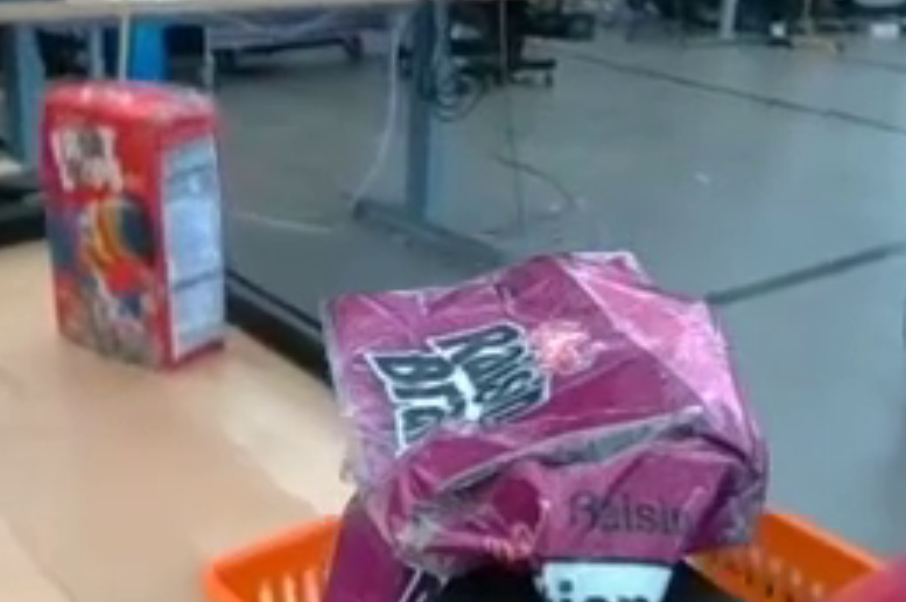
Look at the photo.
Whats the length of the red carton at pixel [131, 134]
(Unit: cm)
roughly 12.5 centimeters
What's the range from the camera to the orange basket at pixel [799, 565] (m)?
roughly 0.322 meters
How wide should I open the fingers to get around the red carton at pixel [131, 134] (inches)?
roughly 3.1 inches
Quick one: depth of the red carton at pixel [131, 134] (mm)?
roughly 477 millimeters
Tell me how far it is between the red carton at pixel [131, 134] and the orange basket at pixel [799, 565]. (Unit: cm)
roughly 31.9 centimeters
